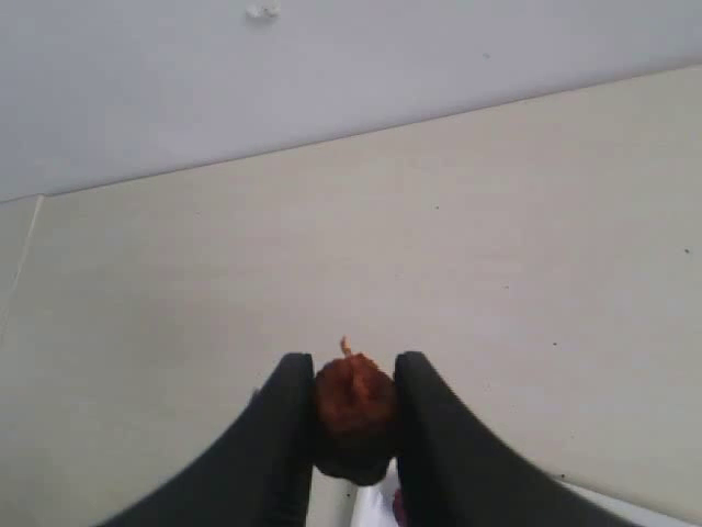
> what depth is the spot at column 502, row 249 at
[millimetres] Answer in a sentence.
The depth is 298mm.
> Estimate the distance from the camera to the spot at column 671, row 483. [millimetres] Answer in a sentence.
It's roughly 225mm from the lens.
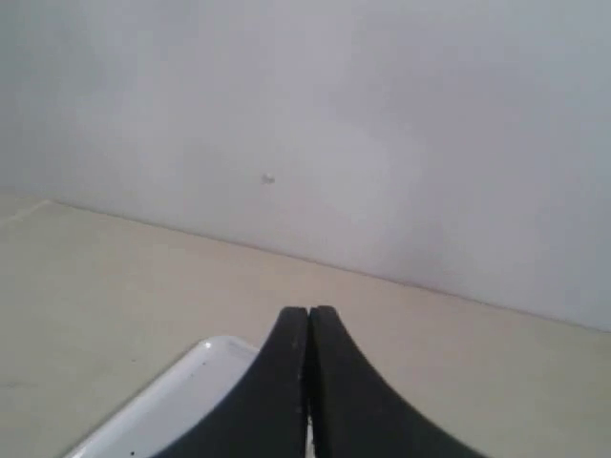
> what depth is the spot at column 387, row 378 at
[millimetres] Answer in a sentence.
The depth is 503mm.
> Estimate the distance from the camera to the spot at column 287, row 201. [millimetres] Answer in a sentence.
It's roughly 683mm from the lens.
